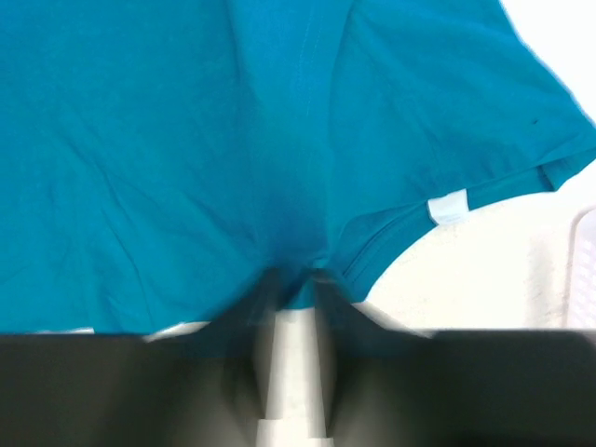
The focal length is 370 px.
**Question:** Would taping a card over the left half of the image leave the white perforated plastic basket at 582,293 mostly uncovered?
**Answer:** yes

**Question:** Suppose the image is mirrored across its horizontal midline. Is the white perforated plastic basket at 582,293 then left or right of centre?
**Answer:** right

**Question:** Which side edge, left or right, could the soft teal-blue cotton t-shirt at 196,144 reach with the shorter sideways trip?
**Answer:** left

